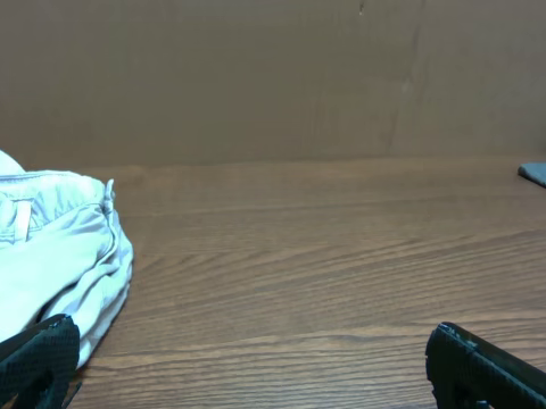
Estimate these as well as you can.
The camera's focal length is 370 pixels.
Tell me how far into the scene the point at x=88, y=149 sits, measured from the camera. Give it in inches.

21.9 in

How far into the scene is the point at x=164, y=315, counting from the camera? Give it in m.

0.320 m

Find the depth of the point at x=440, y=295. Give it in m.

0.367 m

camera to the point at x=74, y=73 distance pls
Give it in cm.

49.6 cm

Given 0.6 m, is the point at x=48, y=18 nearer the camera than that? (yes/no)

yes

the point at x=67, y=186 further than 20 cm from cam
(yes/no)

yes

